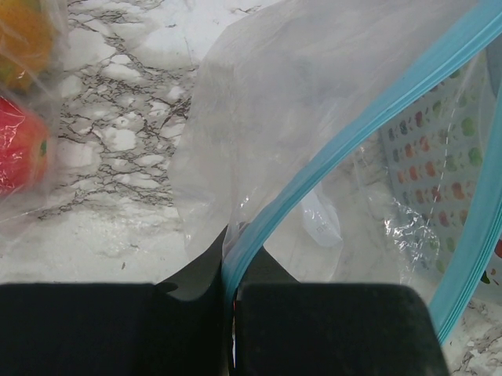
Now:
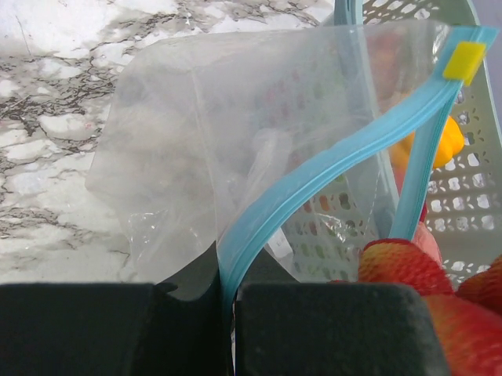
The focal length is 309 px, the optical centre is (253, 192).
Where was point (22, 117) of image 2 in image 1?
[184, 113]
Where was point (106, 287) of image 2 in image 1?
on the gripper
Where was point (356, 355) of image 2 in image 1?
on the gripper
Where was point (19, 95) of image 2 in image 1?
[183, 97]
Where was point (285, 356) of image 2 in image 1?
on the gripper
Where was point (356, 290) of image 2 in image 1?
on the gripper
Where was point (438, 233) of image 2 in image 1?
out of view
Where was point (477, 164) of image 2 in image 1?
out of view
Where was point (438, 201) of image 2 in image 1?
out of view
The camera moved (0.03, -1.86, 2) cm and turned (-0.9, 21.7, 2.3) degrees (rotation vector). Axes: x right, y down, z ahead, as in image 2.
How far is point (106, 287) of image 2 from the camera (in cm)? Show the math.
Same point in image 1: it moves with the camera, so can't triangulate
Depth by eye ≈ 3.3 cm
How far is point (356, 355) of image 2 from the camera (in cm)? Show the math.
Same point in image 1: it moves with the camera, so can't triangulate
Depth by eye ≈ 2.9 cm
